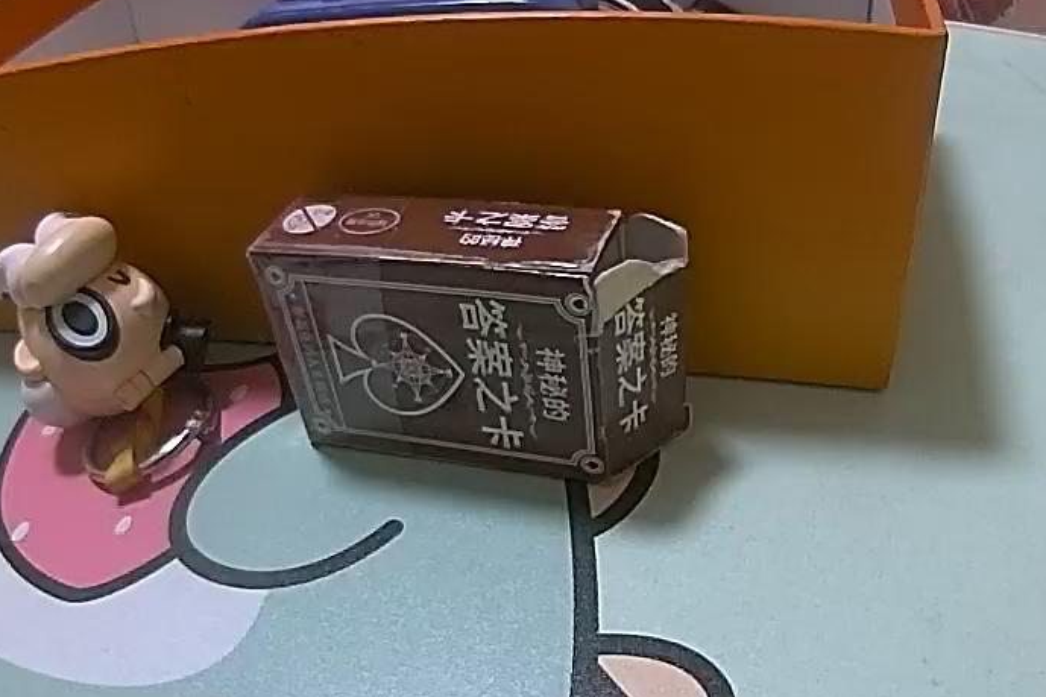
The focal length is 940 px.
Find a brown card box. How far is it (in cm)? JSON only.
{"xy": [491, 360], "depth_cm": 15.4}
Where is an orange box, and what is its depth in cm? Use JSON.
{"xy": [430, 163], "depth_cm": 16.1}
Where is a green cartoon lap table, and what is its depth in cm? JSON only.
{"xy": [976, 573], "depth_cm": 15.3}
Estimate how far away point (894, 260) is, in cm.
16.3
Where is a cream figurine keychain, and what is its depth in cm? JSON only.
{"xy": [88, 330], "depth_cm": 16.5}
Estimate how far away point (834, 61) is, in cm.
13.7
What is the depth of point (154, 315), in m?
0.176
